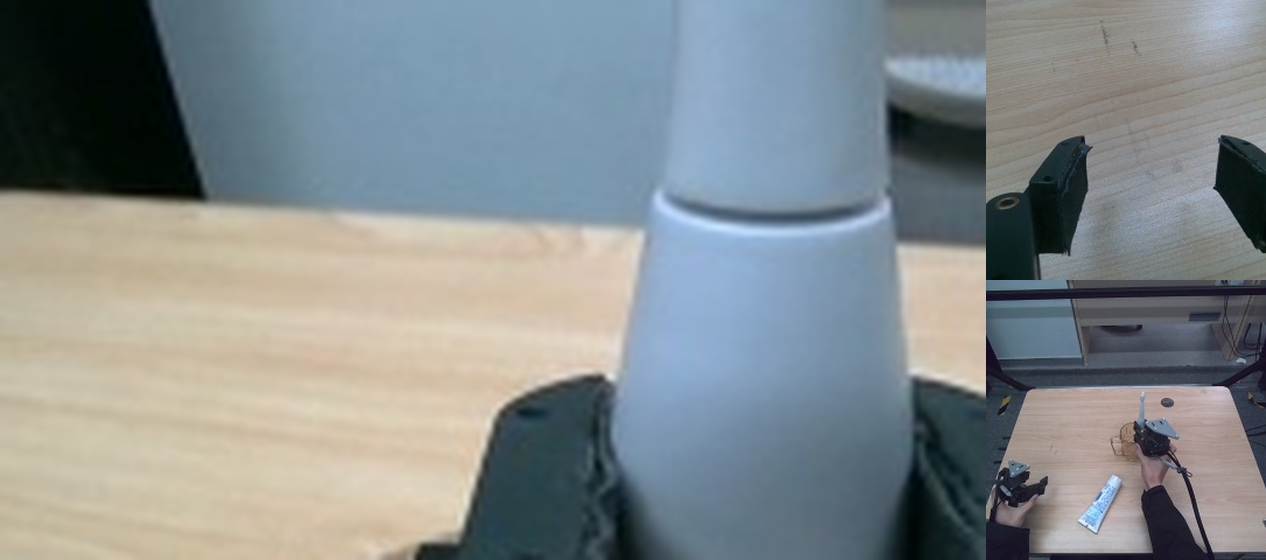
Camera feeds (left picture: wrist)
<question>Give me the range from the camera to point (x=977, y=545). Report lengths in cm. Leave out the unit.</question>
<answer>7.5</answer>
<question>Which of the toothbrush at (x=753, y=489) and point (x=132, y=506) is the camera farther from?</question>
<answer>point (x=132, y=506)</answer>
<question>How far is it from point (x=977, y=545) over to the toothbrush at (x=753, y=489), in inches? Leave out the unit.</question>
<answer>0.6</answer>
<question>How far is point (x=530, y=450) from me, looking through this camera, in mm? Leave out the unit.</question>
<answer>92</answer>
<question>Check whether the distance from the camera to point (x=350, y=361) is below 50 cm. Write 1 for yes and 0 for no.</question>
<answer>1</answer>
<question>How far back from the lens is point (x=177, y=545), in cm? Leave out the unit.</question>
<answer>31.9</answer>
